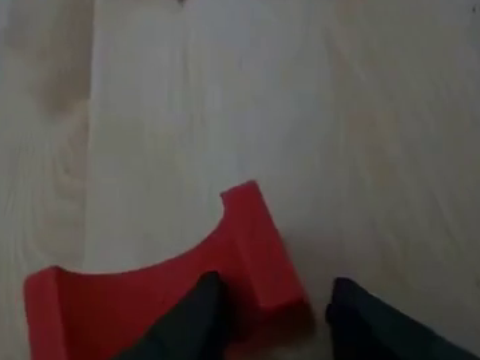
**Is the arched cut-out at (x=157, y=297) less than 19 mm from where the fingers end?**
nope

